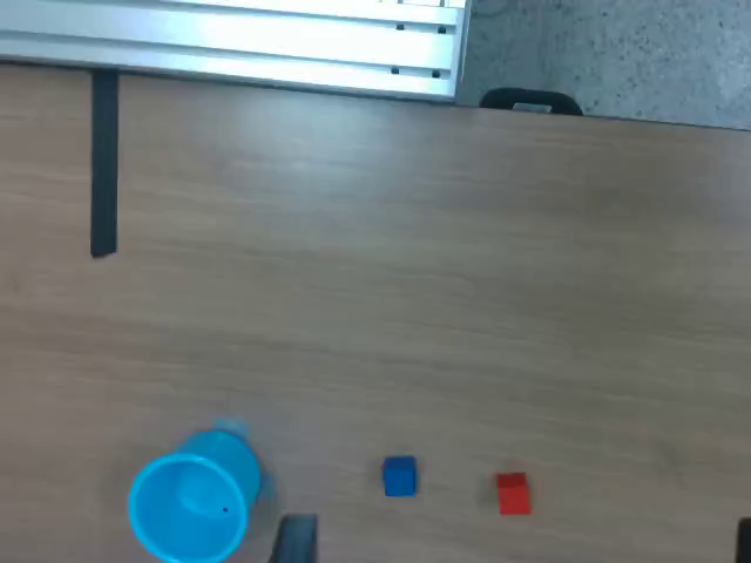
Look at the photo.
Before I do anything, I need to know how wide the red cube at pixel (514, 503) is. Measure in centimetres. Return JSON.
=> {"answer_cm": 3}
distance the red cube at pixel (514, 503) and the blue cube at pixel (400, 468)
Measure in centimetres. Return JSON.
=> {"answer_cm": 10}
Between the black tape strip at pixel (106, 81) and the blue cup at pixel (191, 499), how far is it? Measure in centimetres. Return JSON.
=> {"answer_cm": 37}
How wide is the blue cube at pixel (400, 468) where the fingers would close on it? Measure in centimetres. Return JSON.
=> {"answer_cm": 3}
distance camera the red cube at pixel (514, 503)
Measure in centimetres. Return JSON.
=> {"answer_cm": 60}
